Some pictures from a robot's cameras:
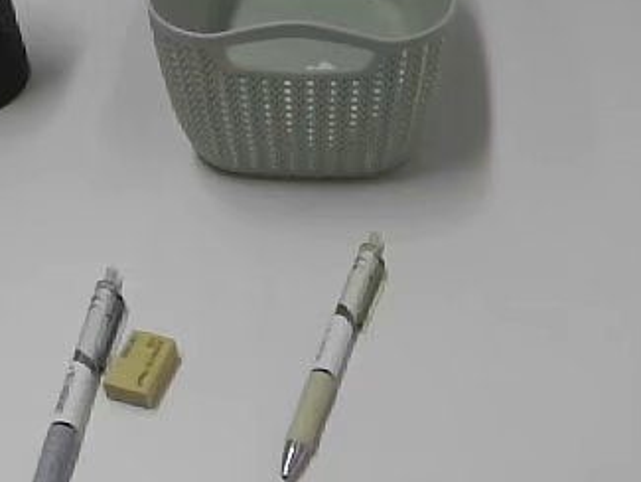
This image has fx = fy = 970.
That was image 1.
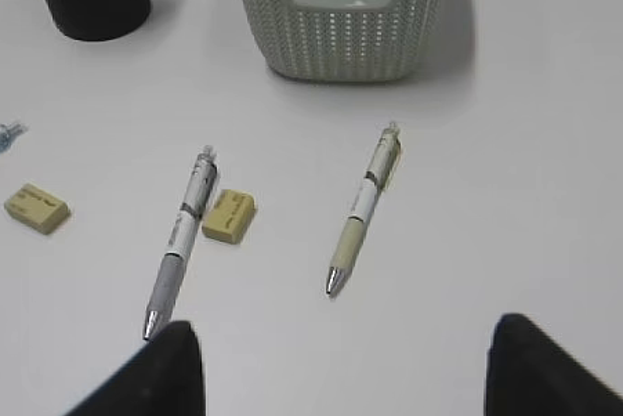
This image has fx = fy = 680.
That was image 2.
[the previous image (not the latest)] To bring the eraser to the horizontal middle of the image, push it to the right.
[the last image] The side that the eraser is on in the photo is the left.
